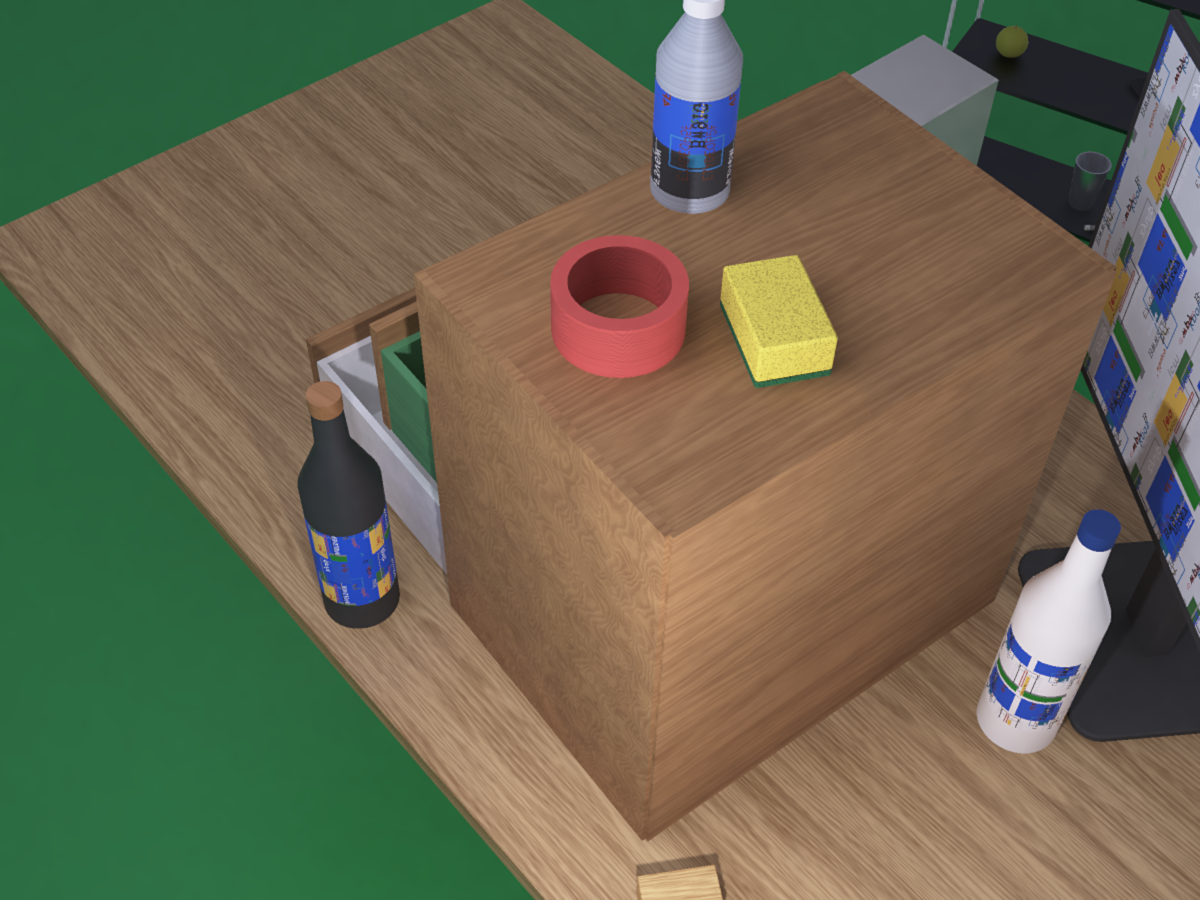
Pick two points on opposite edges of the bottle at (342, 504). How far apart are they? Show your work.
Real span ≈ 7.4 cm
Endpoints: (303, 511), (384, 497)
Span in pixels = √((384 - 303)² + (511 - 497)²) = 82 px
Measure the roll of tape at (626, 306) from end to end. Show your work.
Real span ≈ 9.6 cm
Endpoints: (551, 306), (686, 306)
Span in pixels = 686 - 551 = 135 px
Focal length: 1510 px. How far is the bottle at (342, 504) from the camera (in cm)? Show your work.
Distance = focal length · real span / span in pixels = 1510 · 7.4 / 82 = 136.3 cm
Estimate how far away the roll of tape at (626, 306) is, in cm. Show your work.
Distance = focal length · real span / span in pixels = 1510 · 9.6 / 135 = 107.4 cm
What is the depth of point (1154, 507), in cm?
139.4
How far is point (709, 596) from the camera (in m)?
1.094
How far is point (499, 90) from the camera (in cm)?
204.9
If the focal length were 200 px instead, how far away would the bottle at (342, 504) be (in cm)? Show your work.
Distance = focal length · real span / span in pixels = 200 · 7.4 / 82 = 18.0 cm
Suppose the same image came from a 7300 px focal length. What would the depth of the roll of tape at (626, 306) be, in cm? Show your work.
Distance = focal length · real span / span in pixels = 7300 · 9.6 / 135 = 519.1 cm
